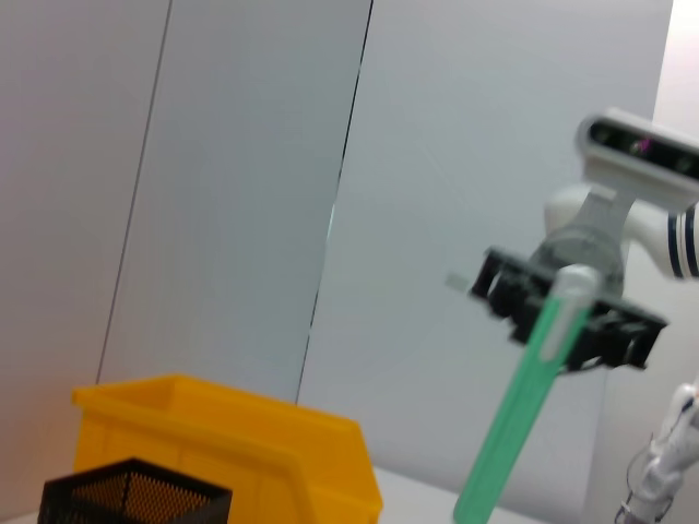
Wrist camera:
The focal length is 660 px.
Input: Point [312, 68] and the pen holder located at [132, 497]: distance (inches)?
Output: Approximately 24.0 inches.
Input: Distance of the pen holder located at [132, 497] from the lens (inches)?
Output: Approximately 15.7 inches.
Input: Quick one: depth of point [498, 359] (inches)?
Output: Approximately 34.3 inches.
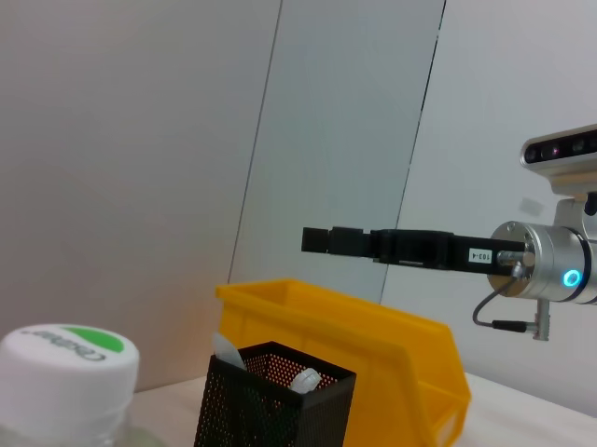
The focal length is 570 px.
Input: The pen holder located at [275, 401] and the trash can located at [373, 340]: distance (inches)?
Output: Approximately 5.3 inches.
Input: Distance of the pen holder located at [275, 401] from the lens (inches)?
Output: Approximately 13.0 inches.
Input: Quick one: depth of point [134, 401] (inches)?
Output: Approximately 20.6 inches.
